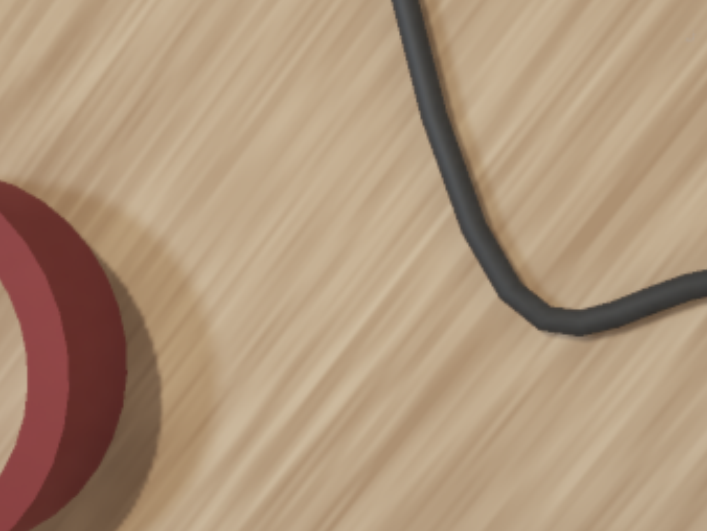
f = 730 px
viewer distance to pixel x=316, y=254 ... 0.174 metres
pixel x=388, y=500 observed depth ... 0.170 metres
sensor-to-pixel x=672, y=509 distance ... 0.156 metres
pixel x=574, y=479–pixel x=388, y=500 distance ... 0.044 metres
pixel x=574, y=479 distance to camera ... 0.161 metres
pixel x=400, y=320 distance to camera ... 0.170 metres
